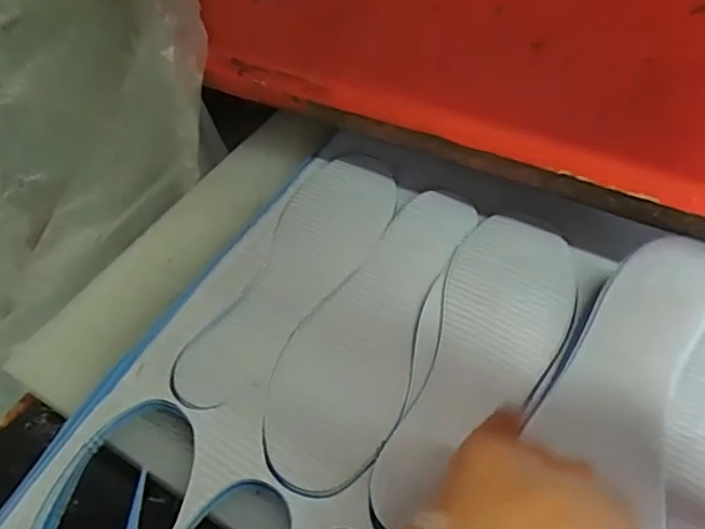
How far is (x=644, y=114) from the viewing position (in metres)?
0.387

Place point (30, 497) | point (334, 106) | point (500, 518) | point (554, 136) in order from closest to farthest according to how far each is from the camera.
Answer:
point (500, 518) < point (30, 497) < point (554, 136) < point (334, 106)

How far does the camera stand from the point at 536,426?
0.385 metres

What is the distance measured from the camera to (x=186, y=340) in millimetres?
450

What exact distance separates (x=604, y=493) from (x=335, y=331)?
0.709 feet

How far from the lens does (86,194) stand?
601 mm

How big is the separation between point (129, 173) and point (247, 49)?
0.574ft

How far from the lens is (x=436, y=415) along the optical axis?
402mm

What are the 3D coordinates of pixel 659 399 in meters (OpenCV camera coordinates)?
(0.185, 0.082, 0.368)

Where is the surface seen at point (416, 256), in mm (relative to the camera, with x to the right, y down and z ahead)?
(50, -6, 480)

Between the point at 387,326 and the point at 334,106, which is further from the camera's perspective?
the point at 334,106

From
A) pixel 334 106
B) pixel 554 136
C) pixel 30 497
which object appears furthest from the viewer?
pixel 334 106

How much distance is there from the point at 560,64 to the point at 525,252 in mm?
143

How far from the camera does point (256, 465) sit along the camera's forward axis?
38.8cm

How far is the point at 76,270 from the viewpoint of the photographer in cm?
62.3

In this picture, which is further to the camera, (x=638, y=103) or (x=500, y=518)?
(x=638, y=103)

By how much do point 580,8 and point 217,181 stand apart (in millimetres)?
349

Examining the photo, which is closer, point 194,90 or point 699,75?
point 699,75

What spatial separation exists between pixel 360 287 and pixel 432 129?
142 millimetres

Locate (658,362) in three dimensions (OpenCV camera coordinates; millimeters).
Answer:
(189, 60, 377)

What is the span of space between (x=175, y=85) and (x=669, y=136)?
15.57 inches

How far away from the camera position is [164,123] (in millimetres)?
573

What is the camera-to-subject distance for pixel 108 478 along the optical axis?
431 millimetres
